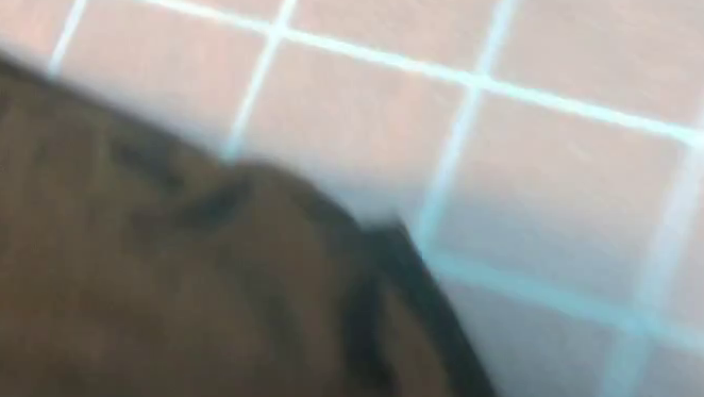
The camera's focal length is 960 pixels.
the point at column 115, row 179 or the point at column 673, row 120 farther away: The point at column 115, row 179
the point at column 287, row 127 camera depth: 211 millimetres
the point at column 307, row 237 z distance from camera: 202 millimetres
